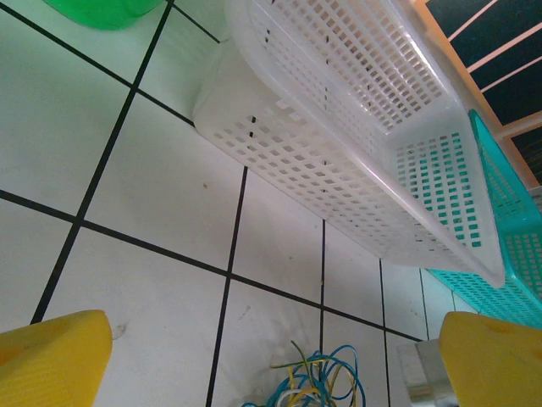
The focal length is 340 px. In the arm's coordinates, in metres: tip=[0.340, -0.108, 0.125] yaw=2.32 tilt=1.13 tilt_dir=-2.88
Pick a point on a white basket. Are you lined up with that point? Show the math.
White basket: pixel (356, 126)
Spot straight below the gripper: (114, 346)
Error right in the picture ≈ 0.243 m
Error up in the picture ≈ 0.270 m
Picture right, in the arm's axes = (cos(yaw), sin(yaw)) = (cos(2.32), sin(2.32)) = (-0.681, 0.732)
Picture up, in the arm's axes = (-sin(yaw), cos(yaw)) = (-0.732, -0.681)
Move = error right × picture right + error up × picture up = 0.243 × (-0.681, 0.732) + 0.270 × (-0.732, -0.681) = (-0.363, -0.006) m
New position = tip + move = (0.340, -0.108) + (-0.363, -0.006) = (-0.023, -0.114) m
Distance to move = √((-0.363)² + (-0.006)²) = 0.363 m
Lined up (within 0.02 m)? 0.363 ≥ 0.02, so no
